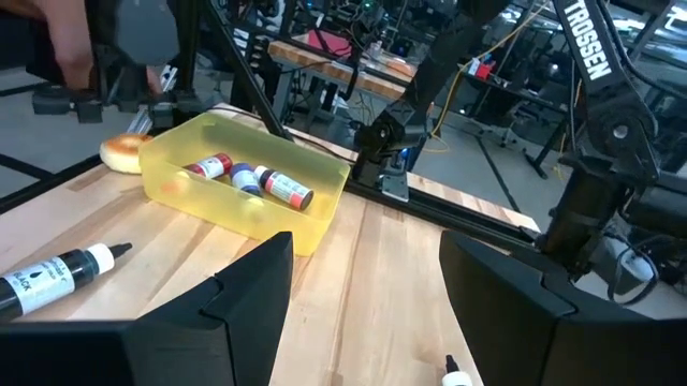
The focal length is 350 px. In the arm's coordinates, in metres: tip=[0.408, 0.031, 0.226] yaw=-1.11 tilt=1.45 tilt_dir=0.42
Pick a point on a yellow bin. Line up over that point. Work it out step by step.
Yellow bin: at (256, 216)
Spot straight below the gripper: below the image
Error right in the image ≈ -0.069 m
Error up in the image ≈ 0.278 m
Image right, in the arm's axes = (cos(yaw), sin(yaw)) = (cos(-1.11), sin(-1.11)) = (0.445, -0.896)
Image up, in the arm's axes = (-sin(yaw), cos(yaw)) = (0.896, 0.445)
Move = error right × image right + error up × image up = -0.069 × (0.445, -0.896) + 0.278 × (0.896, 0.445) = (0.218, 0.186) m
Goal = tip + move = (0.408, 0.031) + (0.218, 0.186) = (0.626, 0.217) m
Distance to move = √(0.218² + 0.186²) = 0.287 m
Already lined up (within 0.02 m)? 0.287 ≥ 0.02, so no
